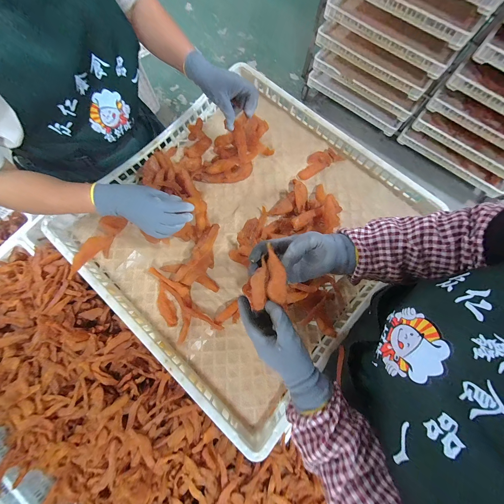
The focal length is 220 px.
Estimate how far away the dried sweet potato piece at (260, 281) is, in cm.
33.7
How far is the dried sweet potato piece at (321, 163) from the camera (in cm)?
56.9
